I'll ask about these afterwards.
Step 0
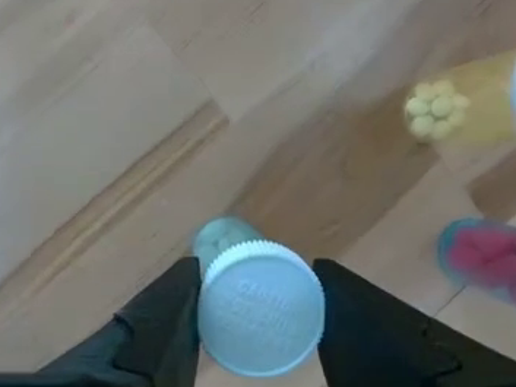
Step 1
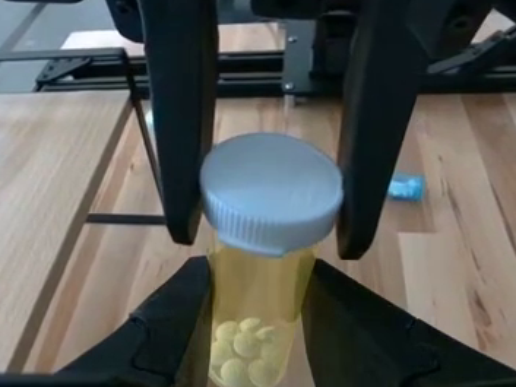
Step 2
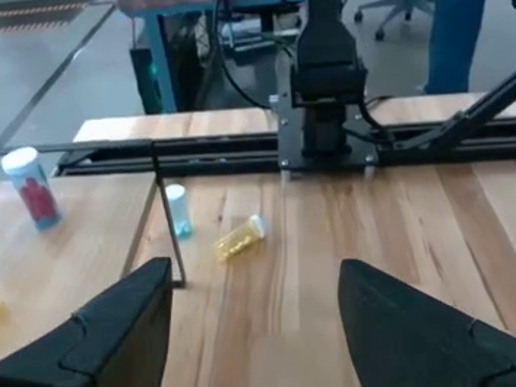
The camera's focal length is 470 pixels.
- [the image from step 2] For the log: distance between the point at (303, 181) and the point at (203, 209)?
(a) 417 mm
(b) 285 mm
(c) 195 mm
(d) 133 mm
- (d)
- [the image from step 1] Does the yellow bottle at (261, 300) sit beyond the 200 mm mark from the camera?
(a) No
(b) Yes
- (a)
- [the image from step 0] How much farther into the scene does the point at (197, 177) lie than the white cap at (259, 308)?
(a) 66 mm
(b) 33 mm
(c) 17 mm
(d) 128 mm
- (a)
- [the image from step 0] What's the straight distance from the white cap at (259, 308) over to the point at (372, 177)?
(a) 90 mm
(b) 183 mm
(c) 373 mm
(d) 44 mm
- (a)
